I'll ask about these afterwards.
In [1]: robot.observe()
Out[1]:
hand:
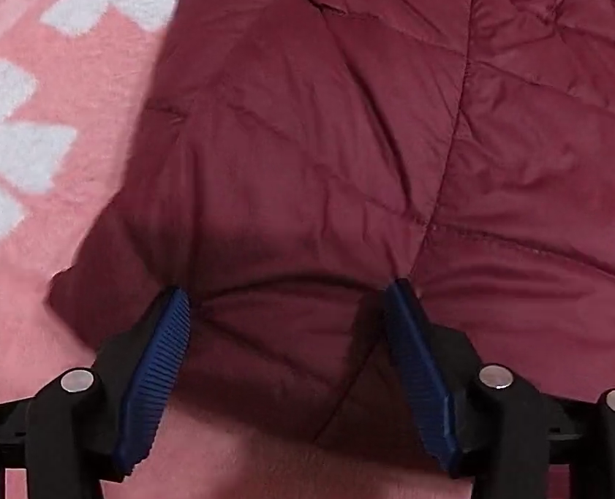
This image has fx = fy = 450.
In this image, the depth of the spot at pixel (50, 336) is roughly 145 millimeters.
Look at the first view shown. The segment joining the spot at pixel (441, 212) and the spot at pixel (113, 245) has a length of 99 millimeters.
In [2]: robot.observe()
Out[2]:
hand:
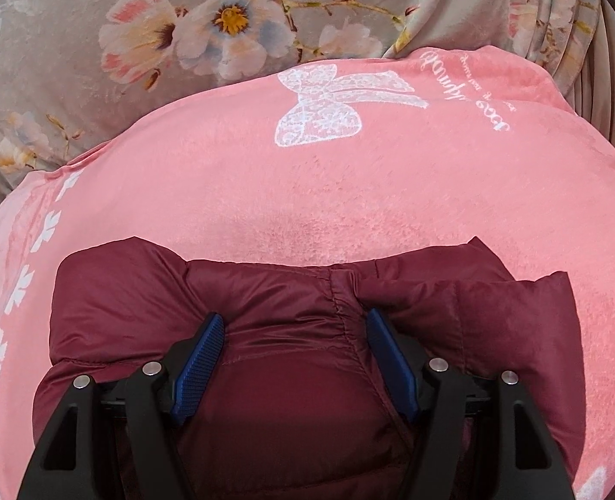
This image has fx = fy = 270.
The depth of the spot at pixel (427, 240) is 176 millimeters.
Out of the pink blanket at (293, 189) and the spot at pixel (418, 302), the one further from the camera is the pink blanket at (293, 189).
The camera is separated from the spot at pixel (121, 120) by 432 millimeters.
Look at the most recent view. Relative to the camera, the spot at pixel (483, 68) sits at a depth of 331 millimeters.
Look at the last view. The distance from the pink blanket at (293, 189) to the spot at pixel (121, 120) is 500 millimeters.
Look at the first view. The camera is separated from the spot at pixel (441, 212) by 129 millimeters.
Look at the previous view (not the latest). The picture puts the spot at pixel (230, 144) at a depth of 132 millimeters.
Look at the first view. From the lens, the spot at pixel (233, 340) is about 126 millimeters away.
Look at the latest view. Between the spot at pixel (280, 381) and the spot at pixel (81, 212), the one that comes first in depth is the spot at pixel (280, 381).
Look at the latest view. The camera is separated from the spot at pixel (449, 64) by 353 millimeters.
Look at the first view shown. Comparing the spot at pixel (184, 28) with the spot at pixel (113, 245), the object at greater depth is the spot at pixel (184, 28).
